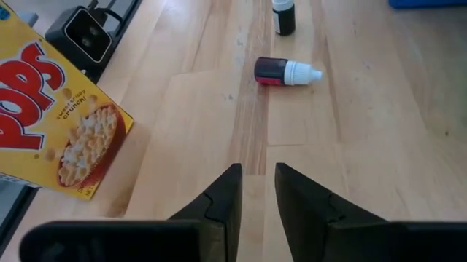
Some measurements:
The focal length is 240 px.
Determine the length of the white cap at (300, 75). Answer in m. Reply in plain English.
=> About 0.027 m, I think.
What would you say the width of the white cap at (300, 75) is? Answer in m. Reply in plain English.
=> Something like 0.015 m.
